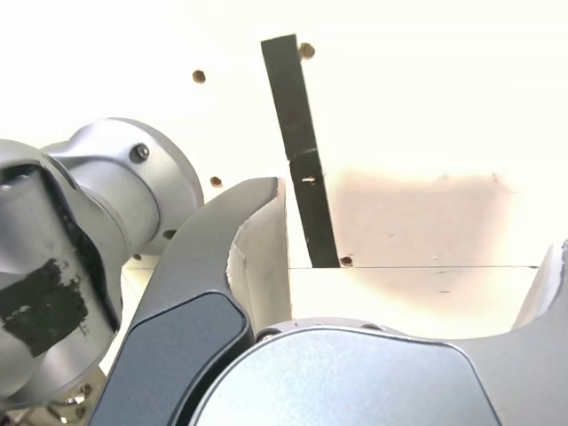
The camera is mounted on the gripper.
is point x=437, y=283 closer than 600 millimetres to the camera Yes
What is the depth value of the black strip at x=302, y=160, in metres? Approx. 0.209 metres
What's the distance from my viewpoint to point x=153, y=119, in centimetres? Approx. 22.0 centimetres
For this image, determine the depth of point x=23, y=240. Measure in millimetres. Approx. 138 millimetres
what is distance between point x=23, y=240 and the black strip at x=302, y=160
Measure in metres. Approx. 0.143 metres
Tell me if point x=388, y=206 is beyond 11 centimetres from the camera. Yes
